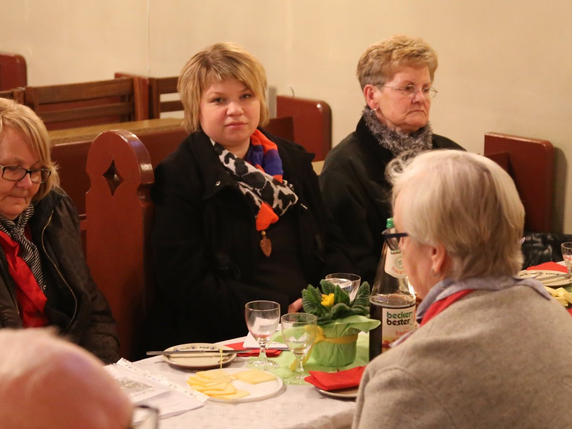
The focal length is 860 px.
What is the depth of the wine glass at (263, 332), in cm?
218.6
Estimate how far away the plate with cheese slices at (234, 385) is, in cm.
206.2
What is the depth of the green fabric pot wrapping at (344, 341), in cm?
216.8
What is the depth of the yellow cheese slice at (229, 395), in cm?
200.2
